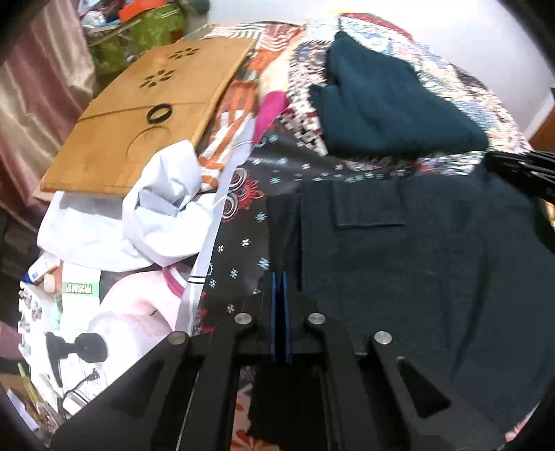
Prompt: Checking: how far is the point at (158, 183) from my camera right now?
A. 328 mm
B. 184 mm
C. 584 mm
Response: B. 184 mm

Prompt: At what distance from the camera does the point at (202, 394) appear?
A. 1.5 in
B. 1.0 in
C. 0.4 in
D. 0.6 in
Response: A. 1.5 in

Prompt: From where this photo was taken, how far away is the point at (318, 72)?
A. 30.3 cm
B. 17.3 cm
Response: A. 30.3 cm

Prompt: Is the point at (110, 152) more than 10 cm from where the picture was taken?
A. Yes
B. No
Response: A. Yes

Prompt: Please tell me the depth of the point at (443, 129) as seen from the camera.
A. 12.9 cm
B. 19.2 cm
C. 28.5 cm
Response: B. 19.2 cm

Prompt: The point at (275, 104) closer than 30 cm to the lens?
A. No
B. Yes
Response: B. Yes

